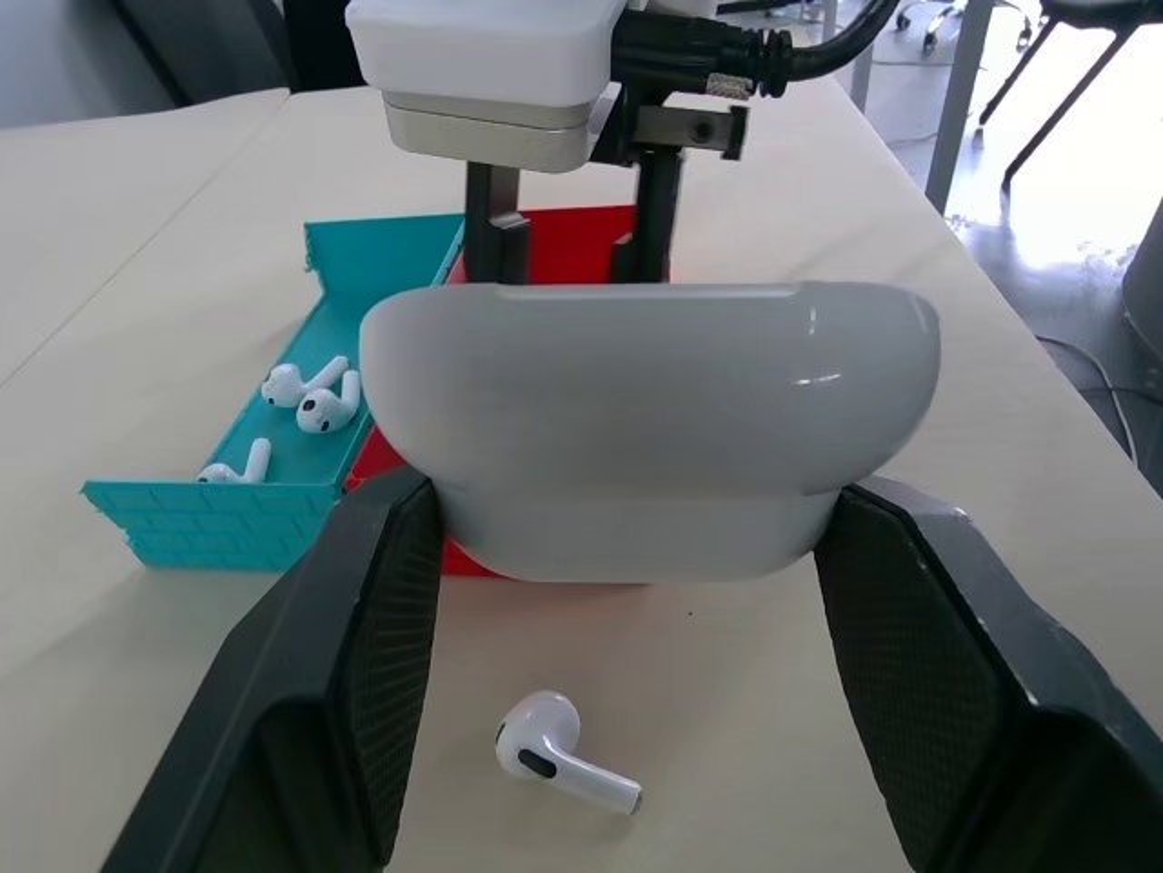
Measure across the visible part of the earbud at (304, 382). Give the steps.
True size ≈ 3.1 cm
Edges: (260, 389), (339, 377)
Size in the image = √((339 - 260)² + (389 - 377)²) = 80 px
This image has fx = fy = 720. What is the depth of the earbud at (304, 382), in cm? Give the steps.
Distance = focal length · true size / size in the image = 720 · 3.1 / 80 = 27.9 cm
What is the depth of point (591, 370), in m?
0.07
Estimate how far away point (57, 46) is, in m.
0.84
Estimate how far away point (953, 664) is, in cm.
6.5
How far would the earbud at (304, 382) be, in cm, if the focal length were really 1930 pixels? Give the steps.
Distance = focal length · true size / size in the image = 1930 · 3.1 / 80 = 74.8 cm
